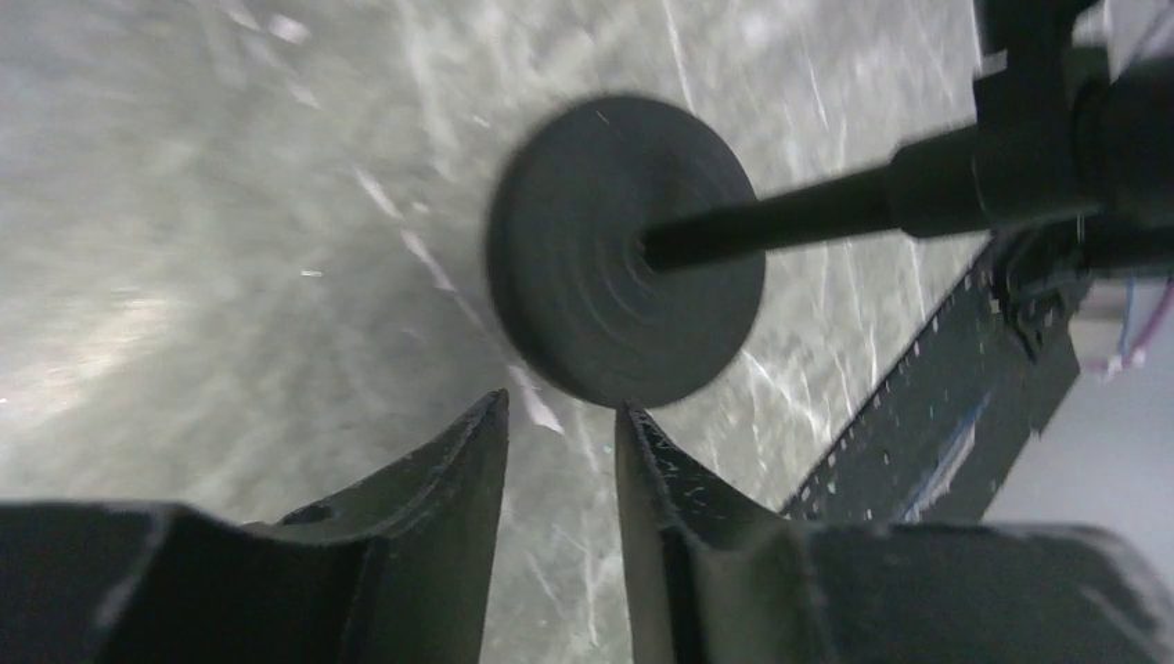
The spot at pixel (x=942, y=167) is 12.6 cm above the table.
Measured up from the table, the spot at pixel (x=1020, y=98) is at 14.0 cm.
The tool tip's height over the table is 5.8 cm.
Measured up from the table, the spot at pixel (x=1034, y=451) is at 0.0 cm.
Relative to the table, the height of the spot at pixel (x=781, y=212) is 8.3 cm.
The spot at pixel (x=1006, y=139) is 13.8 cm above the table.
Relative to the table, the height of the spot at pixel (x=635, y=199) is 1.7 cm.
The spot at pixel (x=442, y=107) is 0.0 cm above the table.
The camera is 19.2 cm above the table.
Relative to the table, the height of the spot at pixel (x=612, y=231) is 1.7 cm.
